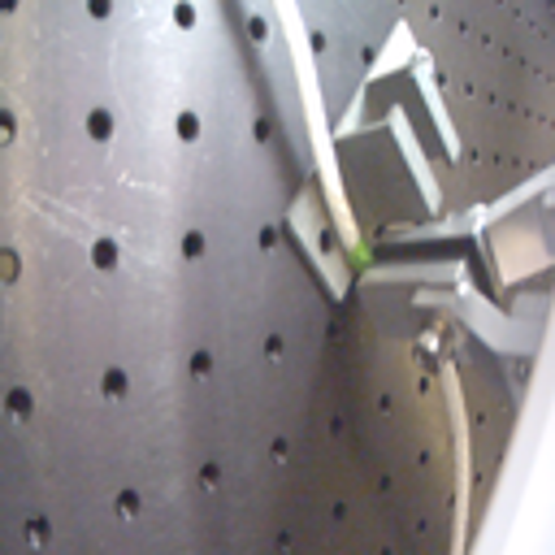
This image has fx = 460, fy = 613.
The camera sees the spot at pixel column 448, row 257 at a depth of 11.6 centimeters.
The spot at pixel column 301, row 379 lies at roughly 14.4 centimeters from the camera.
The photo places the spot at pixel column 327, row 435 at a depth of 15.1 centimeters.
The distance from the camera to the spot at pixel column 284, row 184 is 13.9 centimeters.
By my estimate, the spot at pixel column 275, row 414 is 13.8 centimeters from the camera.
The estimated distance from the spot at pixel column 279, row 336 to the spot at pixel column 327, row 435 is 3.4 centimeters.
